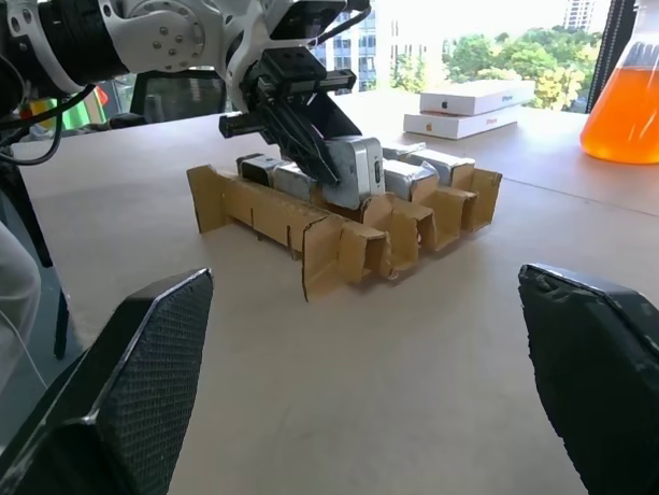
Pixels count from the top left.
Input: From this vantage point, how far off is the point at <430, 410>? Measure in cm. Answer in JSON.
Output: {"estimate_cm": 16.4}
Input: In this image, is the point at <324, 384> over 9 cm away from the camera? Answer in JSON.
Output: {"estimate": true}
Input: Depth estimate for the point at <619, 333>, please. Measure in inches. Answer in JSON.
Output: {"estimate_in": 2.6}
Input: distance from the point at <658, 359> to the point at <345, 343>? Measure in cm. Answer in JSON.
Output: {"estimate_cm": 15.0}
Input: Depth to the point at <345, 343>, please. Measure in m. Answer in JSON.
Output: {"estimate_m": 0.202}
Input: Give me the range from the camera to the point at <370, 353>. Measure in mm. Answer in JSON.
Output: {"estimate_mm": 196}
